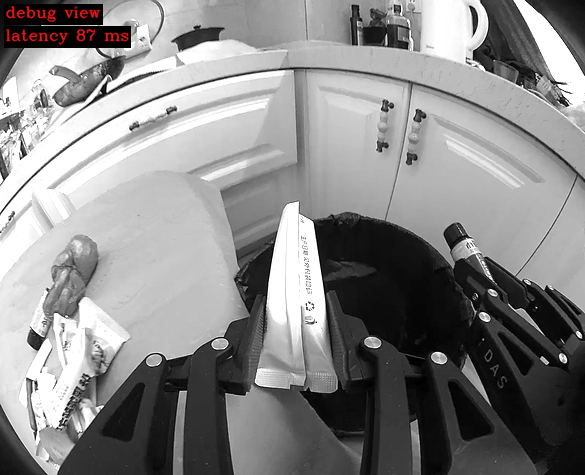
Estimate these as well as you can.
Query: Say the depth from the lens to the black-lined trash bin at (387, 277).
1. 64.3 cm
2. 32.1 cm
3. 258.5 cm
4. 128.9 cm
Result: 2. 32.1 cm
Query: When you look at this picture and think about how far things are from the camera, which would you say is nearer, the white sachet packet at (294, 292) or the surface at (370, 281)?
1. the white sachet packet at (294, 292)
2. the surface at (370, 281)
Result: 1. the white sachet packet at (294, 292)
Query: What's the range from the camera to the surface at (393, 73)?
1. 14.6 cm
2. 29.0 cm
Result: 2. 29.0 cm
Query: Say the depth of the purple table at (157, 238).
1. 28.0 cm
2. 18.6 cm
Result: 2. 18.6 cm
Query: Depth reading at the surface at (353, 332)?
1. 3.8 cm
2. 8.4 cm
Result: 2. 8.4 cm
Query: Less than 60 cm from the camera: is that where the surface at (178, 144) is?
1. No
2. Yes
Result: 2. Yes
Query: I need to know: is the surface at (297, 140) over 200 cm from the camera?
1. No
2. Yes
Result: 1. No
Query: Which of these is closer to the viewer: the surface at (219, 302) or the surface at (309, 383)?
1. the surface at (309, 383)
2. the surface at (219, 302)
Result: 1. the surface at (309, 383)
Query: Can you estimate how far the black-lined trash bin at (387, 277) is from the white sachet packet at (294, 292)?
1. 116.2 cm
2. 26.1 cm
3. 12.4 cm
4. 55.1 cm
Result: 2. 26.1 cm
